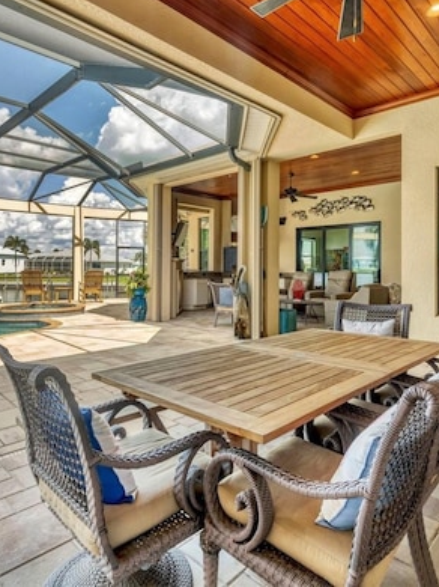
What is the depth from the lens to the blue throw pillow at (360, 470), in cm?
97.0
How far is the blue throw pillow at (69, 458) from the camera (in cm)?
105.0
